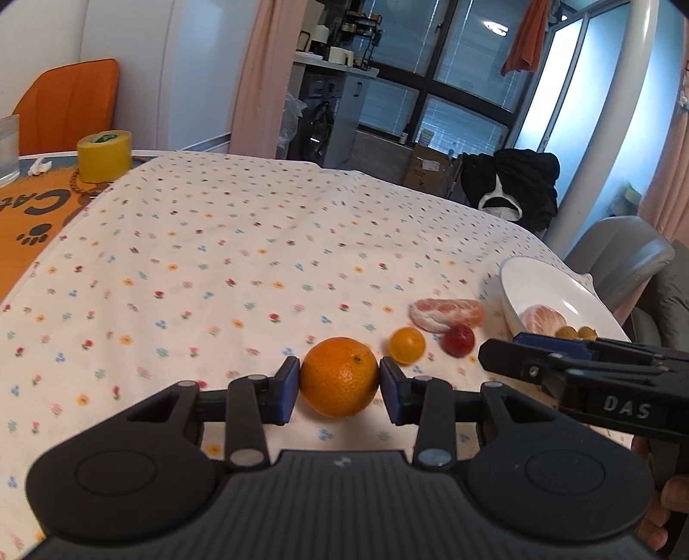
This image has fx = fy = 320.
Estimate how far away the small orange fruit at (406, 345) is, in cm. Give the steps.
True span ≈ 2.4 cm
Endpoints: (394, 333), (419, 358)
Apparent span = √((419 - 394)² + (358 - 333)²) = 35 px
Distance from the camera = focal length · true span / apparent span = 320 · 2.4 / 35 = 21.9 cm
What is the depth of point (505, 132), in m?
2.22
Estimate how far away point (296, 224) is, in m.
0.31
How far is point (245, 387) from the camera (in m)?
0.09
